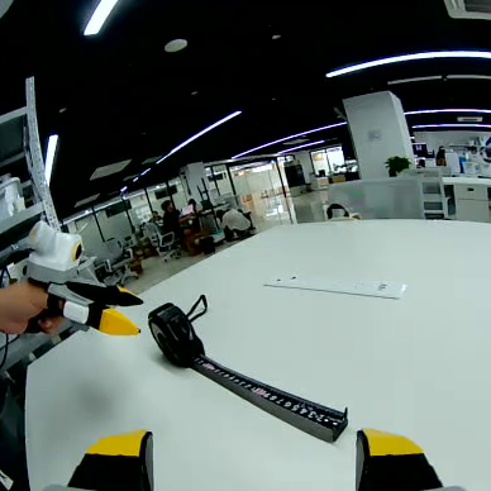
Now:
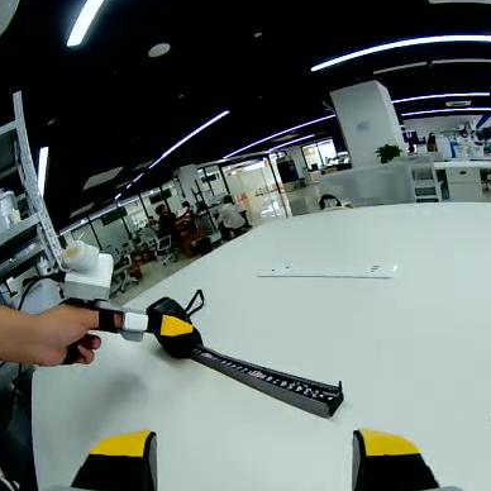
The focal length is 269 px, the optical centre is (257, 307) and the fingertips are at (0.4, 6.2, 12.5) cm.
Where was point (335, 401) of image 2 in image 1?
[340, 426]
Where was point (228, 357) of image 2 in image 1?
[231, 371]
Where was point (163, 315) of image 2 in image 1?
[167, 323]
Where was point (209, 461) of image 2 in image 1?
[209, 476]
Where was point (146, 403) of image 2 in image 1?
[145, 409]
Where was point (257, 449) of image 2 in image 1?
[258, 469]
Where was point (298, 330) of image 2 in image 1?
[302, 348]
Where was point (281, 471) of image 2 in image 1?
out of view
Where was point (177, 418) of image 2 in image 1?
[177, 428]
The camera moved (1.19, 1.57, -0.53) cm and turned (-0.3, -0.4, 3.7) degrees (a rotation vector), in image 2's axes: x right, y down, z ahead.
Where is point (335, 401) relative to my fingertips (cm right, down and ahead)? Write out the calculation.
Match in image 1: (340, 426)
Lens distortion: too large to triangulate
Estimated depth ≈ 21.7 cm
Right of the camera ≈ 6.8 cm
Down from the camera ≈ 8.2 cm
Offset = (right, down, depth) − fingertips = (6.8, 8.2, 21.7) − (0.4, 6.2, 12.5) = (6.4, 2.0, 9.2) cm
If I closed now, would that point be between the fingertips? no
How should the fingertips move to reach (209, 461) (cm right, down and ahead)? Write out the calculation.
Match in image 1: (209, 476)
Lens distortion: too large to triangulate
Estimated depth ≈ 21.1 cm
Right of the camera ≈ -4.3 cm
Down from the camera ≈ 13.9 cm
Offset = (right, down, depth) − fingertips = (-4.3, 13.9, 21.1) − (0.4, 6.2, 12.5) = (-4.7, 7.7, 8.6) cm
If I closed now, would that point be between the fingertips? no
